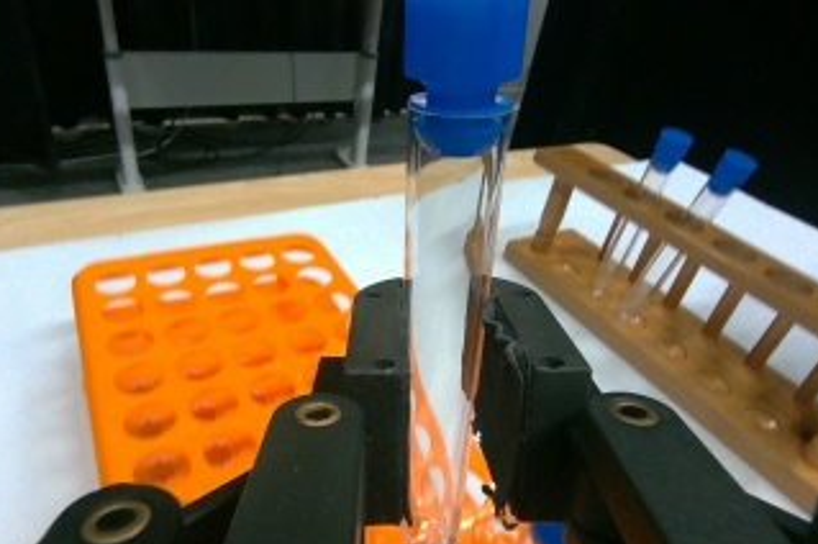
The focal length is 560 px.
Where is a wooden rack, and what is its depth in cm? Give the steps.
Location: (806, 442)
Edges: (662, 385), (753, 248)
Size in the image = sqrt((753 - 662)^2 + (385 - 248)^2) = 164 px
Physical size ≈ 8.7 cm
Distance = focal length * physical size / size in the image = 560 * 8.7 / 164 = 29.7 cm
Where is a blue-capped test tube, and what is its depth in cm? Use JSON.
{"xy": [675, 139], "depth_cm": 29.5}
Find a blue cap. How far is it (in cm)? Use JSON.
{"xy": [734, 168], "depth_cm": 27.9}
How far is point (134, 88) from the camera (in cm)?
155.0
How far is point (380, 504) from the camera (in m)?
0.084
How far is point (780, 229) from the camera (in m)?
0.532
